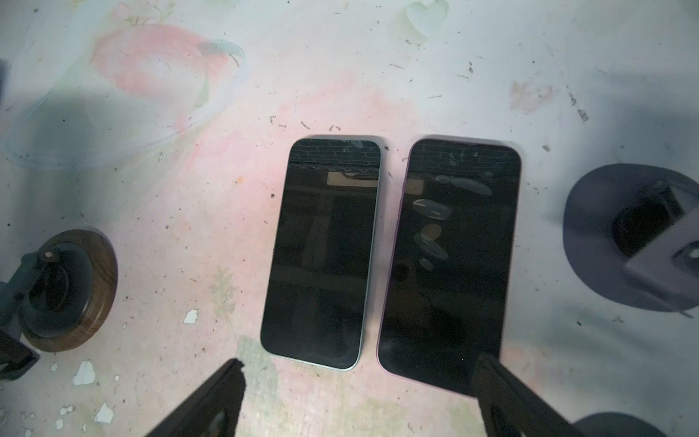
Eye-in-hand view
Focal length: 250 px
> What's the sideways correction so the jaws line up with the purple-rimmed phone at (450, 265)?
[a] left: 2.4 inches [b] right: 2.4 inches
[b] right: 2.4 inches
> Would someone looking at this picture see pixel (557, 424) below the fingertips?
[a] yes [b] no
[a] yes
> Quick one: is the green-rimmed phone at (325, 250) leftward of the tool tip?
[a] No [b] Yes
[b] Yes
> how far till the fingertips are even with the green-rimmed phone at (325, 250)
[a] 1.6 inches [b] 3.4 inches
[b] 3.4 inches
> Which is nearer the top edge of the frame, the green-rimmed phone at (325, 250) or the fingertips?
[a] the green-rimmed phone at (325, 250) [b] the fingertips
[a] the green-rimmed phone at (325, 250)
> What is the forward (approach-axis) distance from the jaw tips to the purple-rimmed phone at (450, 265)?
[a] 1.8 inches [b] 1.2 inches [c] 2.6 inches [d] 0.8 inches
[c] 2.6 inches
